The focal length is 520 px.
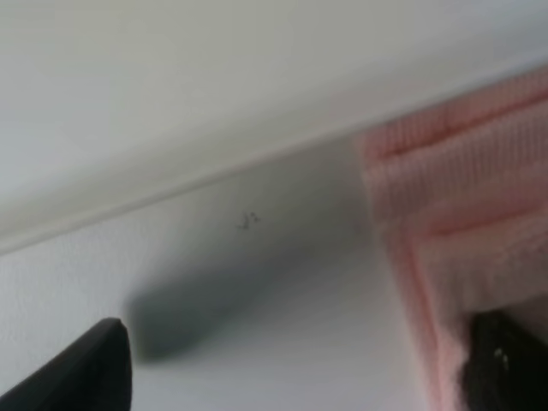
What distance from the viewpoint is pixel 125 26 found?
98 millimetres

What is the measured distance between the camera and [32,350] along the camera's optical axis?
4.91 inches

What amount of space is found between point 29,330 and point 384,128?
93 mm

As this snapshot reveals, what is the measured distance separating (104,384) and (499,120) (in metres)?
0.088

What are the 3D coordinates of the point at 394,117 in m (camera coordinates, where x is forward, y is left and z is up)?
(0.104, -0.024, 0.017)

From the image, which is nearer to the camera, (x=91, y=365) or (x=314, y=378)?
(x=91, y=365)

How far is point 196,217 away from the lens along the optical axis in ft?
0.369

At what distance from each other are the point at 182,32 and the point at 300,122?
28 mm

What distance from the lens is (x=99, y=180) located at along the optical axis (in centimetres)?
10.9

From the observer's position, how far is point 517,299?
107 mm

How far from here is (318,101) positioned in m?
0.103

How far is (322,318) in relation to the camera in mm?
121

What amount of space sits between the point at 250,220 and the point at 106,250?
0.032 meters

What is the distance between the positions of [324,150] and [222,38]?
0.030m

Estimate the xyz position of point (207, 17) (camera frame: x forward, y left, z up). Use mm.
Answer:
(97, 12, 34)

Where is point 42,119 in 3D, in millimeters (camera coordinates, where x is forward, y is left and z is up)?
(104, 46, 17)

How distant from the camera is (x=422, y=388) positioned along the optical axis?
123mm

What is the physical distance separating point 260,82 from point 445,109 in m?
0.036

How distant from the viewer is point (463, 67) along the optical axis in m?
0.101
